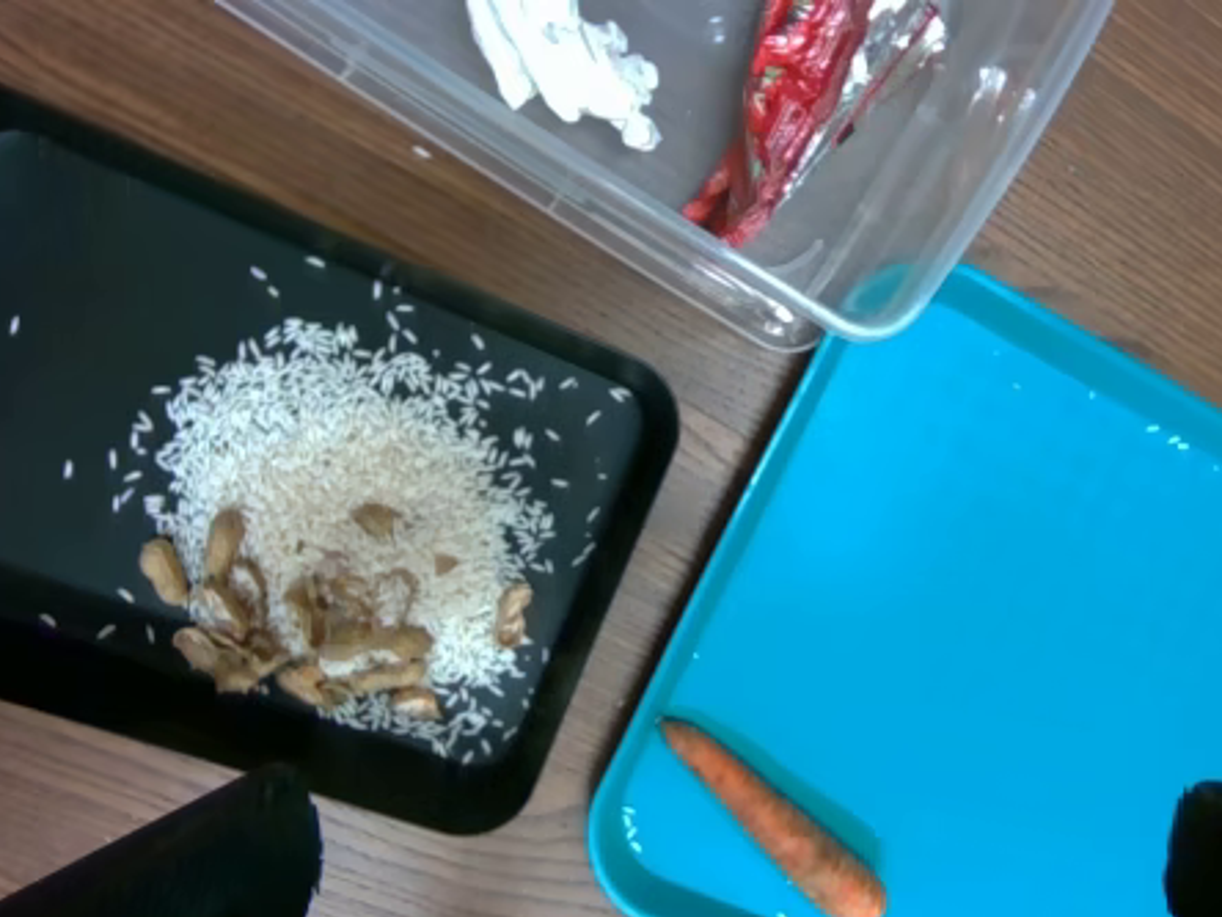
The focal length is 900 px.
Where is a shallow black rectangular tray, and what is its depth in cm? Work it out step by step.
Location: (37, 224)
Edges: (81, 720), (291, 215)
Span in pixels = sqrt((291 - 81)**2 + (720 - 215)**2) = 547 px
Actual span ~ 19.5 cm
Depth = focal length * actual span / span in pixels = 900 * 19.5 / 547 = 32.1 cm
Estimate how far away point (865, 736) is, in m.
0.394
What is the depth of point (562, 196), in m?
0.341
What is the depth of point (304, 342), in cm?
33.3
